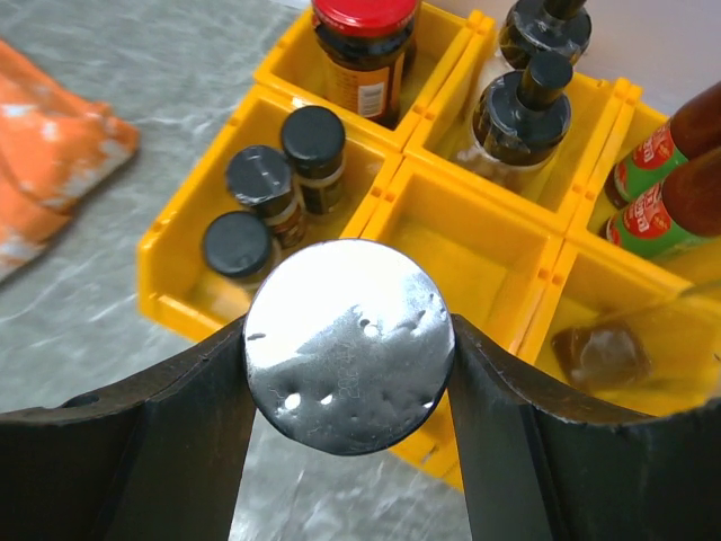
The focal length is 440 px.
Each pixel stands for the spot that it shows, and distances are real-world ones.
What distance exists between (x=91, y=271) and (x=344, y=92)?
24.4cm

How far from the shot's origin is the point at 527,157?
0.912 ft

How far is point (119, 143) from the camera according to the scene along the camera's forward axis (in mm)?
357

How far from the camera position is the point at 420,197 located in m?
0.327

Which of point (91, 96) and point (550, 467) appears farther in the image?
point (91, 96)

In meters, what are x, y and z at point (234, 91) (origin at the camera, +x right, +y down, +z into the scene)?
(-0.122, -0.161, 0.401)

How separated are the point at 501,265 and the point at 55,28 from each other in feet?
1.519

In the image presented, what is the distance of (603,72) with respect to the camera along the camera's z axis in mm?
397

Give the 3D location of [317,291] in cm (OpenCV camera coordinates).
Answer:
(-1.4, 0.6, 11.6)

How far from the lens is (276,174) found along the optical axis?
10.28 inches

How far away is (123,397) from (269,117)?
279mm

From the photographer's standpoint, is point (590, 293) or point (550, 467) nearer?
point (550, 467)

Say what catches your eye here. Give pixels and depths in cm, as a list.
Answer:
- small dark jar (603, 355): 30.6 cm
- silver-capped bottle (349, 344): 11.3 cm

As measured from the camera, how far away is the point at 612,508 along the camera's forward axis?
51mm

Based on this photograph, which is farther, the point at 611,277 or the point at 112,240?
the point at 112,240

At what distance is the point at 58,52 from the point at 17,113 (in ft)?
0.381

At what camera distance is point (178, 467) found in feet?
0.273

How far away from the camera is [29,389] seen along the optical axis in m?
0.327
